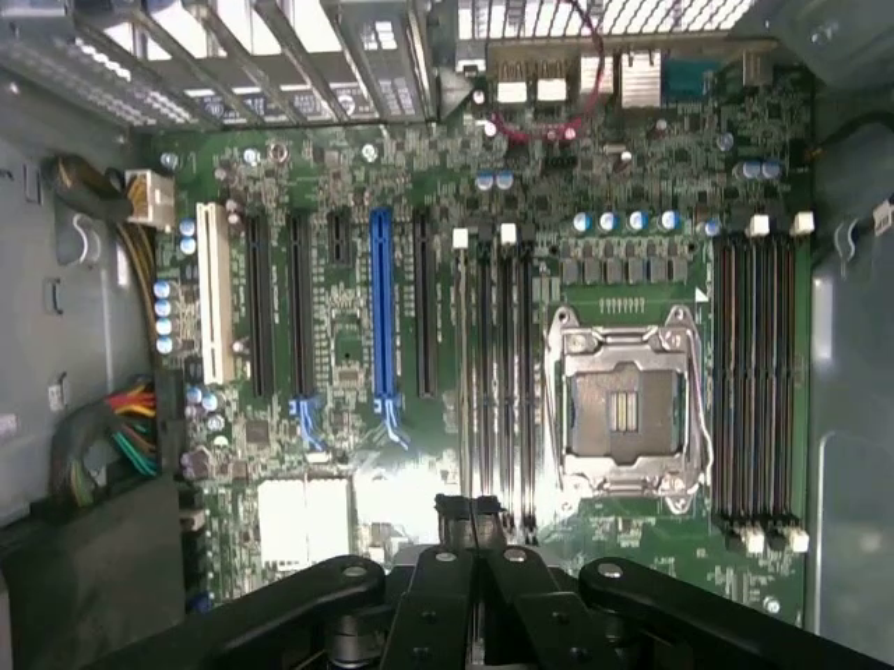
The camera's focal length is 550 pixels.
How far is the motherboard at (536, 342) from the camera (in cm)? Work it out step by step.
True size ≈ 31.7 cm
Endpoints: (159, 340), (807, 345)
Apparent size = √((807 - 159)² + (345 - 340)²) = 648 px
Distance from the camera = focal length · true size / apparent size = 550 · 31.7 / 648 = 26.9 cm
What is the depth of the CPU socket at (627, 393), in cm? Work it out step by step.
True size ≈ 8.2 cm
Endpoints: (627, 327), (627, 494)
Apparent size = 494 - 327 = 167 px
Distance from the camera = focal length · true size / apparent size = 550 · 8.2 / 167 = 27.0 cm
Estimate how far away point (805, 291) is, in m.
0.265
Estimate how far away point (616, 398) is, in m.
0.268
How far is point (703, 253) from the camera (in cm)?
26.6
